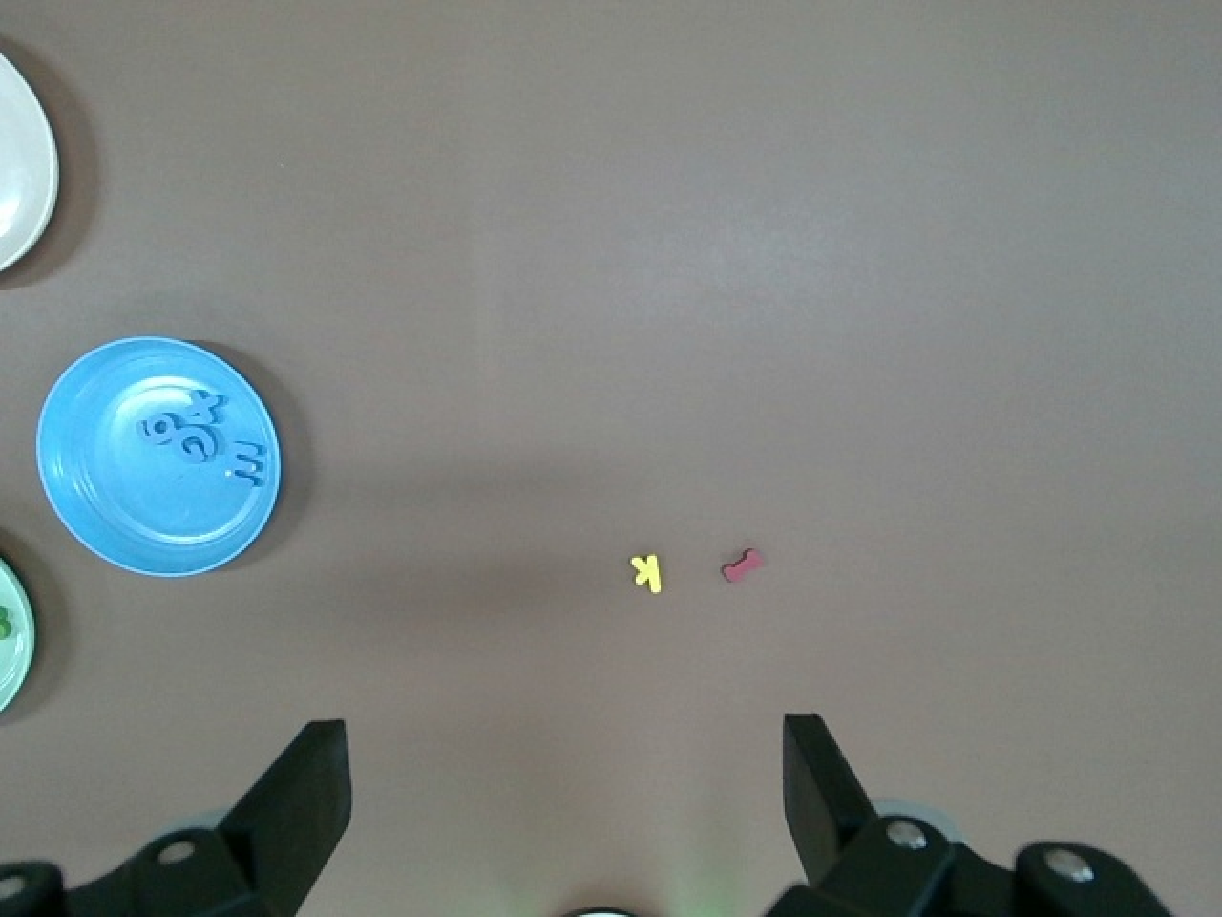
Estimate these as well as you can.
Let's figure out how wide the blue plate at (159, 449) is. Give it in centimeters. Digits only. 19.7
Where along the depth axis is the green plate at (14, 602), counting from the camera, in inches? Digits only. 24.5
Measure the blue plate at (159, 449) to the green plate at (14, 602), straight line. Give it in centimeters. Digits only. 18.5
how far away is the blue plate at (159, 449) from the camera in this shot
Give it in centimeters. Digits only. 61.2
